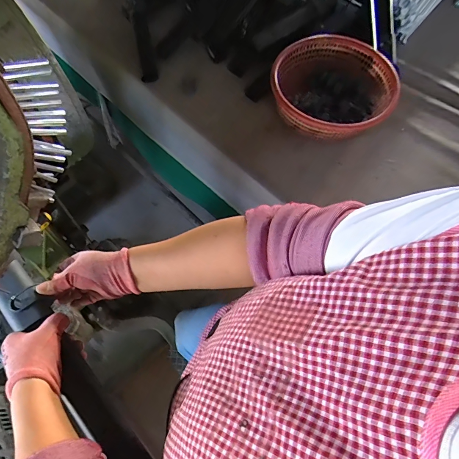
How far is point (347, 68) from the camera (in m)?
0.792
